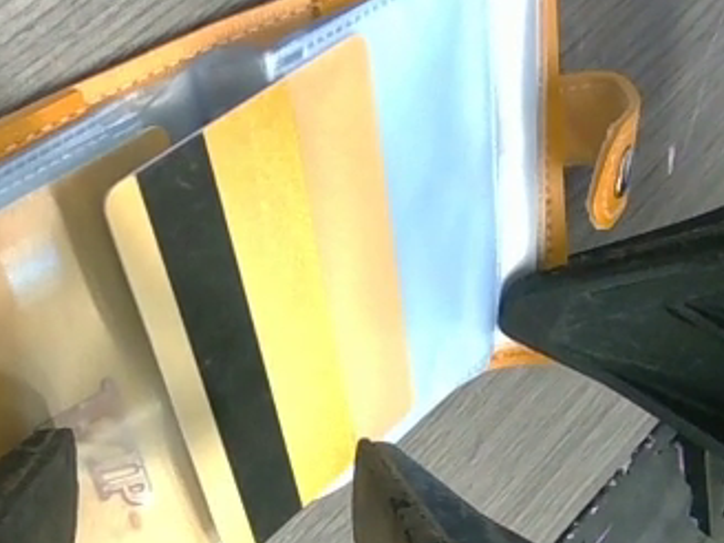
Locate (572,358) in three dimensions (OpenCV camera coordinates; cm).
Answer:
(4.6, 2.0, 22.0)

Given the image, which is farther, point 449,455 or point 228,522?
point 449,455

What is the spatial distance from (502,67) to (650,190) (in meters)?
0.094

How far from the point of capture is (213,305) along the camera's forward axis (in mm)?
154

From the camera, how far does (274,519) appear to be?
0.184 meters

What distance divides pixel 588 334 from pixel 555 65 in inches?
2.28

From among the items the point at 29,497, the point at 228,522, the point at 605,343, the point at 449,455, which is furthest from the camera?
the point at 449,455

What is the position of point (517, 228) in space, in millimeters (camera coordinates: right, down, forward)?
(32, -9, 209)

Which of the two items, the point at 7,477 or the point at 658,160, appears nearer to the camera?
the point at 7,477

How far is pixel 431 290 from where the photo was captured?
198 millimetres

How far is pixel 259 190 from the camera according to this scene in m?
0.153

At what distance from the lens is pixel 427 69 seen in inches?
6.85

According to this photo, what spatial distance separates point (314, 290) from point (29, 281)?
0.179 feet

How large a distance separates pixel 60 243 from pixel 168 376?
3.0 centimetres

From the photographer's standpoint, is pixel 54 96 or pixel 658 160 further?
pixel 658 160

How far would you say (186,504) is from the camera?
16.8 cm

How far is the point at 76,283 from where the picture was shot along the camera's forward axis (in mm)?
138

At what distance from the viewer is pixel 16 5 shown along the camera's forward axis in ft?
0.417

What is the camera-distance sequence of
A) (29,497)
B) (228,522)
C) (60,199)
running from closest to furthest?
(29,497) → (60,199) → (228,522)

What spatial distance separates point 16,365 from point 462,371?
4.33 inches

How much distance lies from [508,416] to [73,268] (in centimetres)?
15.0

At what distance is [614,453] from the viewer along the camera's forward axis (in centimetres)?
31.0

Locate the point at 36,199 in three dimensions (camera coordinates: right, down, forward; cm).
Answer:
(-4.6, -1.0, 13.0)
